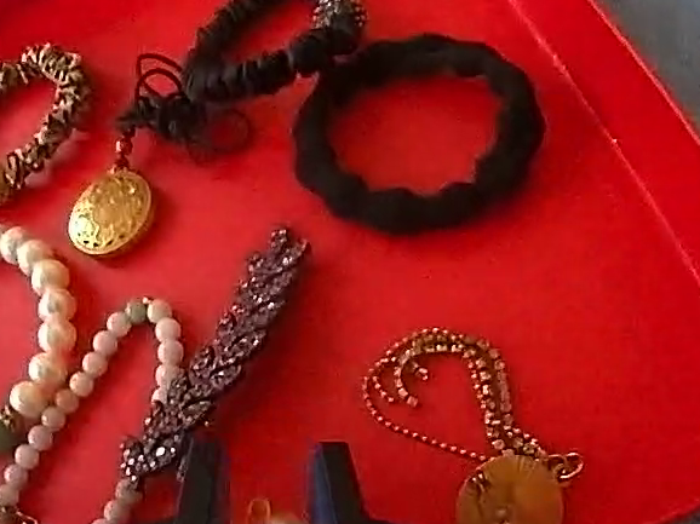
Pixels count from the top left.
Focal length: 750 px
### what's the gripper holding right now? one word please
nothing

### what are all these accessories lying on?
they're spread out on a bright red surface that looks like a tray.

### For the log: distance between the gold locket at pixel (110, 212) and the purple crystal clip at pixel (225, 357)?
Roughly 58 mm

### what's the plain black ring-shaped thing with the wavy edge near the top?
it looks like a black fabric hair tie.

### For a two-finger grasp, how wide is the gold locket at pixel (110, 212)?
Roughly 26 mm

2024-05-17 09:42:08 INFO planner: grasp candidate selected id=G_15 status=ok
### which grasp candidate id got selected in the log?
it was G_15

